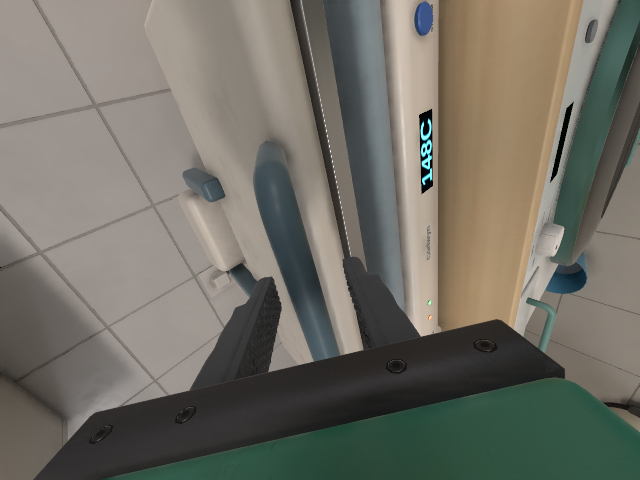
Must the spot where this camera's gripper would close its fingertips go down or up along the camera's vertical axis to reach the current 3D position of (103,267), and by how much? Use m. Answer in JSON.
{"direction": "down", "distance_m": 0.027}

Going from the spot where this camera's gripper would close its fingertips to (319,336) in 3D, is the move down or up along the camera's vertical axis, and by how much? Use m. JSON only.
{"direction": "down", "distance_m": 0.030}

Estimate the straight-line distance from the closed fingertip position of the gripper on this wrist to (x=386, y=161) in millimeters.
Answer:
142

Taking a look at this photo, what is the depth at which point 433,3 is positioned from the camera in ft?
0.743

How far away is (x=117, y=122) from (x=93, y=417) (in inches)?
24.25

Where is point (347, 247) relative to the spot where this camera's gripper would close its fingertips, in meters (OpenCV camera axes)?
(0.031, -0.022, 0.064)

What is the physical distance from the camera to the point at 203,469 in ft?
0.162

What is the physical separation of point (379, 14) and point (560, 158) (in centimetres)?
27.0

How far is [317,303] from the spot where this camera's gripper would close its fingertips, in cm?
2.6

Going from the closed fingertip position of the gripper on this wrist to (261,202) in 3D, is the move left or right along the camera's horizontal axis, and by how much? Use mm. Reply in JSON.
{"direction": "left", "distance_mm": 22}

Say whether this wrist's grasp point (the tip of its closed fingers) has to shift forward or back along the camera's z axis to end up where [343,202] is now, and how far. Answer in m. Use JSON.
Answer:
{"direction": "forward", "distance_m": 0.042}

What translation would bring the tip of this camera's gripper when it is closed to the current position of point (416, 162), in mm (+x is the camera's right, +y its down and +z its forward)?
(101, -106, 88)

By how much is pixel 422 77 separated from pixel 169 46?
24.7cm

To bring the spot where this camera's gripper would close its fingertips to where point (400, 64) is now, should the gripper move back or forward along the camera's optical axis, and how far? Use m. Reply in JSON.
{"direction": "forward", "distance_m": 0.043}

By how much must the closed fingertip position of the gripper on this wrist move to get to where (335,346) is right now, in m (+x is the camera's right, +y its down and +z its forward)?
(0.016, 0.042, 0.000)

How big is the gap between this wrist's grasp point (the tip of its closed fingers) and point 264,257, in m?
0.192

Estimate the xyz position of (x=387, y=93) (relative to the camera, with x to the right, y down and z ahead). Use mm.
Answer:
(58, -126, 235)

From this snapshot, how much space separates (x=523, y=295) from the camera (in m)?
0.385

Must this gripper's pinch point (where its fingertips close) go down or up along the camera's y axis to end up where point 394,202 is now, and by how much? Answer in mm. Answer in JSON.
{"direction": "up", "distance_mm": 68}

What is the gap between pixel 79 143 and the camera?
1.616 ft
